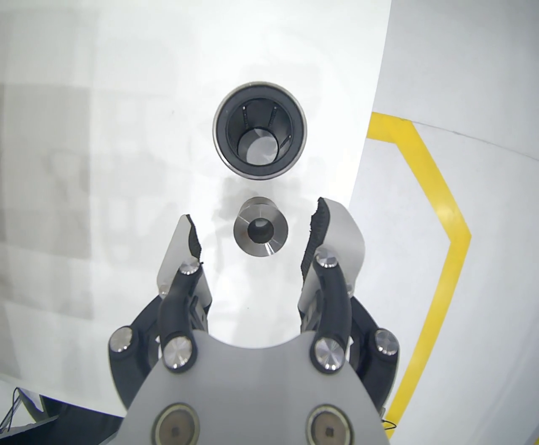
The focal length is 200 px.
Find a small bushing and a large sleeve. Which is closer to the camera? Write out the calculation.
Small bushing: pixel (262, 231), depth ≈ 14.1 cm
Large sleeve: pixel (260, 137), depth ≈ 17.3 cm
Compare the depths: 14.1 < 17.3
Closer to the camera: small bushing
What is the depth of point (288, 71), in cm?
16.3
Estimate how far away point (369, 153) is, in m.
0.774
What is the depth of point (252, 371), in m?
0.054
